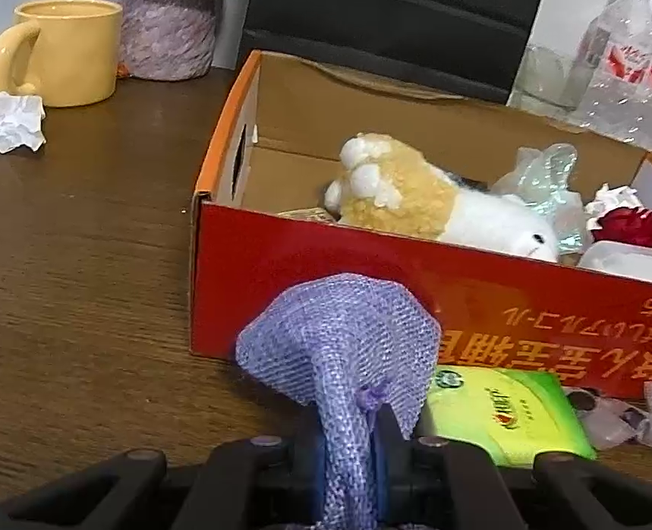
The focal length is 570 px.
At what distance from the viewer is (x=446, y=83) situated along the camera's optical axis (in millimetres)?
501

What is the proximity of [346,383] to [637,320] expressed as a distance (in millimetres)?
152

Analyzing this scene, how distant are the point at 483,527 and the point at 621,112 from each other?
25.01 inches

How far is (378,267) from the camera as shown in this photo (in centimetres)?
19.7

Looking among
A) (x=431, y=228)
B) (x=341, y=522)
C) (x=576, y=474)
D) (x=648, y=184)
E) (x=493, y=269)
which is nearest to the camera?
(x=576, y=474)

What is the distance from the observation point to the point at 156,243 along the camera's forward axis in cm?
28.6

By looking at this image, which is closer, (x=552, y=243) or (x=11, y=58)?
(x=552, y=243)

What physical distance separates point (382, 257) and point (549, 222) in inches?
6.13

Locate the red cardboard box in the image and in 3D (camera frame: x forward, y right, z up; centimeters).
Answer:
(506, 315), at (21.2, 7.0, -1.9)

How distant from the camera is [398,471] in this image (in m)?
0.10

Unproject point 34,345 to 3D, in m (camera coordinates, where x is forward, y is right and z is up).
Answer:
(0.208, -0.119, -0.032)

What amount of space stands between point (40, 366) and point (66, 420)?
0.099ft

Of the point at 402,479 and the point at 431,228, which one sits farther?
the point at 431,228

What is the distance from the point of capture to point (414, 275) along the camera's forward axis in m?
0.20

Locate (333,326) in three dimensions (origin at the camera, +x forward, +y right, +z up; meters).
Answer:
(0.155, 0.002, -0.017)

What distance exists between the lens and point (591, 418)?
0.23 m

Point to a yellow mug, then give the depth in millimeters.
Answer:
[58,53], 388 millimeters

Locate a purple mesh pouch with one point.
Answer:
(347, 353)

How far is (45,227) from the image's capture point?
0.28 meters

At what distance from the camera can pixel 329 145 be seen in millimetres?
407
